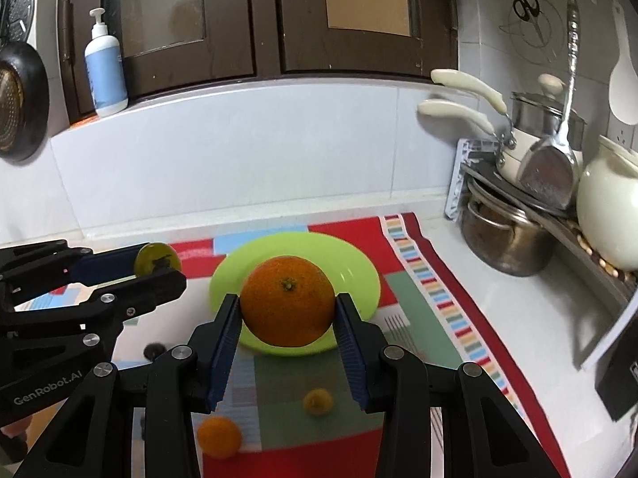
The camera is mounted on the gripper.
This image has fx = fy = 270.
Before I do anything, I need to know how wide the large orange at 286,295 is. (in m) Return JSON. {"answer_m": 0.039}
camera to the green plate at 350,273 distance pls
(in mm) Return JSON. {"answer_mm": 361}
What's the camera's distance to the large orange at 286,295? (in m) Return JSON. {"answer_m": 0.103}
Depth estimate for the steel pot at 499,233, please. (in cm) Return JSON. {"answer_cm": 32.2}
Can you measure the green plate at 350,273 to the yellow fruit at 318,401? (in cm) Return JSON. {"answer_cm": 19.0}
